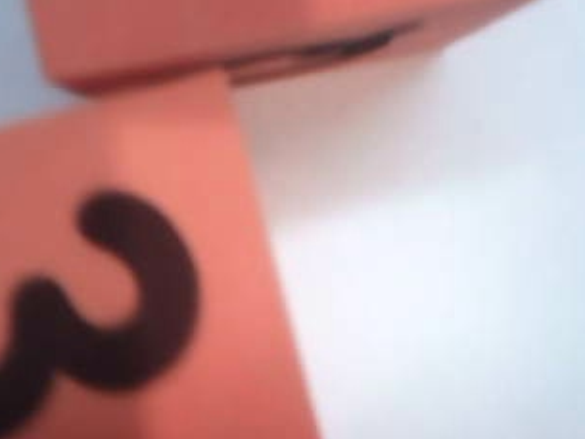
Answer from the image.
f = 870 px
Prompt: The spot at pixel (445,347) closer than 2.6 inches to the lens?
[a] No [b] Yes
Response: a

Prompt: Tell me the distance from the camera to the spot at pixel (330,259).
[a] 5.2 inches [b] 8.1 inches
Response: a

Prompt: I need to know if the spot at pixel (89,311) is closer than 2 inches to the camera.
[a] Yes [b] No
Response: b

